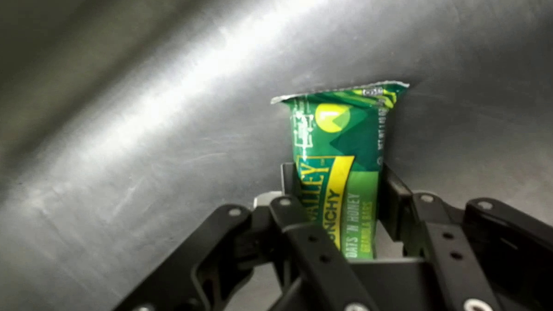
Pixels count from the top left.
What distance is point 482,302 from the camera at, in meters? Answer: 0.074
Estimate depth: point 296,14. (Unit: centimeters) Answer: 15.4
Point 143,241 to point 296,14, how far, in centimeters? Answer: 16.4
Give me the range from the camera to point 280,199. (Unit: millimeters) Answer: 130
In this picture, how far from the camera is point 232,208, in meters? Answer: 0.121
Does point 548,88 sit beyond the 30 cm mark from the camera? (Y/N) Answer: N
